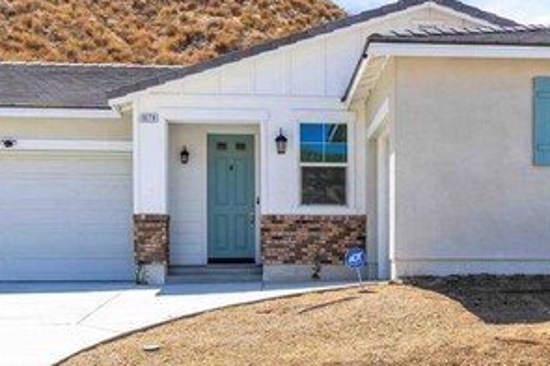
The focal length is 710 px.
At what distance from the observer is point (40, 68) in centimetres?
1791

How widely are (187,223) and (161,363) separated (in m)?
7.32

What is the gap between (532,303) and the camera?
8.10 meters

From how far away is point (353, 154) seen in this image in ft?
42.7

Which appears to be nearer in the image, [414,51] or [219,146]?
[414,51]

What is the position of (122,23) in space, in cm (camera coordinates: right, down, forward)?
(-853, -894, 4164)

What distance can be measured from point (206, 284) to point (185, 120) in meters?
3.02

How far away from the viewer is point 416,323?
7.43 metres

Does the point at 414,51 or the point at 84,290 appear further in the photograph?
the point at 84,290

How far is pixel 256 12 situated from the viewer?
141ft

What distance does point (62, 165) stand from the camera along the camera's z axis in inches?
556

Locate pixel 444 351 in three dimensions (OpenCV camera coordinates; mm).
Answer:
(1539, 1529, 6257)

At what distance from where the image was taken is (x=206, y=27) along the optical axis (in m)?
41.2

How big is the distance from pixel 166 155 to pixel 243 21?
29.7m

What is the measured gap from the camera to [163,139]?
518 inches

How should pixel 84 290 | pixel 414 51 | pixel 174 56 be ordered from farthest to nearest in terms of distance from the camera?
1. pixel 174 56
2. pixel 84 290
3. pixel 414 51

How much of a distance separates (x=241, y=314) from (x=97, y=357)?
2.22 meters

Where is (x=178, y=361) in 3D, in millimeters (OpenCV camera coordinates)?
(-914, 1699, 6771)

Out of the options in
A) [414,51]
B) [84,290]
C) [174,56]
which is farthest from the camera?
[174,56]

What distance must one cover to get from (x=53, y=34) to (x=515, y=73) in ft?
111

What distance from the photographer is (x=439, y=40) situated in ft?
31.6

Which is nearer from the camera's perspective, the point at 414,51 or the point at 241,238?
the point at 414,51

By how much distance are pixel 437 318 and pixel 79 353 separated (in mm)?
3753
